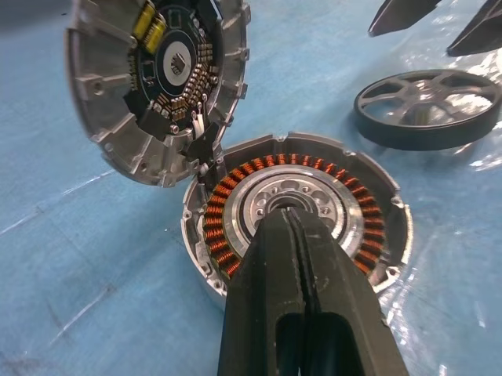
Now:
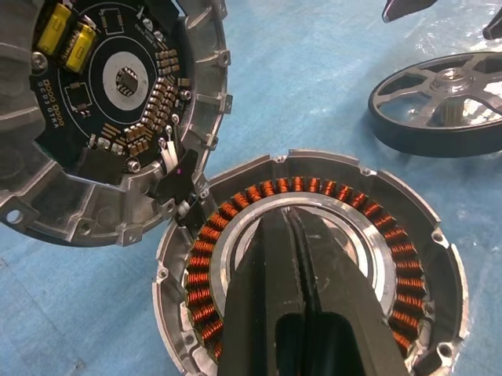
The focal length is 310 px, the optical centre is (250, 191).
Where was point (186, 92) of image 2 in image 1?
[214, 78]
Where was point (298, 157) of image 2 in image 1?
[295, 138]
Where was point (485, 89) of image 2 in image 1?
[446, 99]
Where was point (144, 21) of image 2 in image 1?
[194, 20]
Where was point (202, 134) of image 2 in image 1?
[223, 112]
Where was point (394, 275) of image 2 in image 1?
[363, 226]
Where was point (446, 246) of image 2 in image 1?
[401, 207]
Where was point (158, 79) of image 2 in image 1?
[197, 65]
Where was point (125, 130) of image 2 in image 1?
[172, 100]
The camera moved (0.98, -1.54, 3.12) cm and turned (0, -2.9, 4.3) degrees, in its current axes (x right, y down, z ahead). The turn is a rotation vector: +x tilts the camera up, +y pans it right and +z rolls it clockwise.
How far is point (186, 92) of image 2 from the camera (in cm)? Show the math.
In image 1: (214, 78)
Lens distortion: small
With the camera's turn undone = (214, 78) rotated by (0, 2.9, -4.3) degrees = (221, 81)
Parallax in x = 221 - 186 = 35 px
Pixels from centre = 221 - 250 = -29 px
Depth = (focal length * move right - pixels from centre * move ahead) / parallax = (310 * 0.98 - (-29) * 3.12) / 35 = (303.8 - (-90.48)) / 35 = 394.28 / 35 = 11.3 cm
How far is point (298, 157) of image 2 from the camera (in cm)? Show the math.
In image 1: (295, 138)
Lens distortion: small
With the camera's turn undone = (295, 138) rotated by (0, 2.9, -4.3) degrees = (307, 134)
Parallax in y = 134 - 157 = -23 px
Pixels from centre = 134 - 191 = -57 px
Depth = (focal length * move down - pixels from centre * move ahead) / parallax = (310 * (-1.54) - (-57) * 3.12) / (-23) = (-477.4 - (-177.84)) / (-23) = -299.56 / (-23) = 13.0 cm
